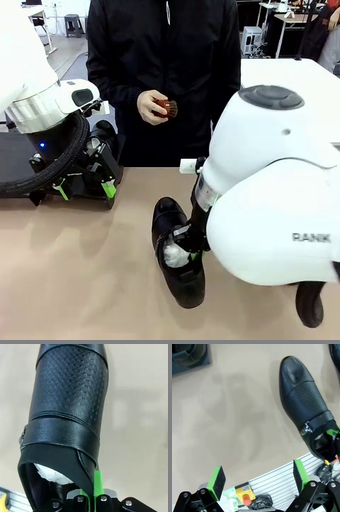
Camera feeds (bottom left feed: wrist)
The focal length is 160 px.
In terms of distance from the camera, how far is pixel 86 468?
0.113m

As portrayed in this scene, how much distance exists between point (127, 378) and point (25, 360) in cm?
18.5

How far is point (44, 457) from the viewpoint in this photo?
0.107 metres

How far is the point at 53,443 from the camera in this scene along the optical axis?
0.358 feet

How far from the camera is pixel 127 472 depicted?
273 mm

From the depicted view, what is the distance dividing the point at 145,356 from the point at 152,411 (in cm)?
9.3

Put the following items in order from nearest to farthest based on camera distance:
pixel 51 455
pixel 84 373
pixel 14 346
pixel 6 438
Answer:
pixel 51 455, pixel 84 373, pixel 14 346, pixel 6 438

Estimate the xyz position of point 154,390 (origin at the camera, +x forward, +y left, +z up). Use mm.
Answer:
(244, -114, 62)

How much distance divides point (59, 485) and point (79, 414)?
0.073 metres

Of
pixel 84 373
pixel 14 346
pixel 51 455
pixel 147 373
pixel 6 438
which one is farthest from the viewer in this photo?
pixel 6 438

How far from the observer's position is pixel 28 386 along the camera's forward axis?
0.276m

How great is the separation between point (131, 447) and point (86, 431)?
6.58 inches

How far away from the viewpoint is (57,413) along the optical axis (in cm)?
11.7

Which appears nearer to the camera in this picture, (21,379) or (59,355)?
(59,355)

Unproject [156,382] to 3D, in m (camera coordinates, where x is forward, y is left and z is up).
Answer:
(0.241, -0.117, 0.076)

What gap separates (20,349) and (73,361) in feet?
0.649

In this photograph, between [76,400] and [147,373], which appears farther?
[147,373]

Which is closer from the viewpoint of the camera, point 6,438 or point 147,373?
point 147,373

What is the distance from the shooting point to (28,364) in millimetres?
269

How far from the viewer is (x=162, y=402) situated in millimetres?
244

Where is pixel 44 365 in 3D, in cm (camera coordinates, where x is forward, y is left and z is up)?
(13.7, 3.6, 5.7)

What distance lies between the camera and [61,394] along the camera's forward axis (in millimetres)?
122

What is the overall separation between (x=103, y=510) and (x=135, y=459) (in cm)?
19.5
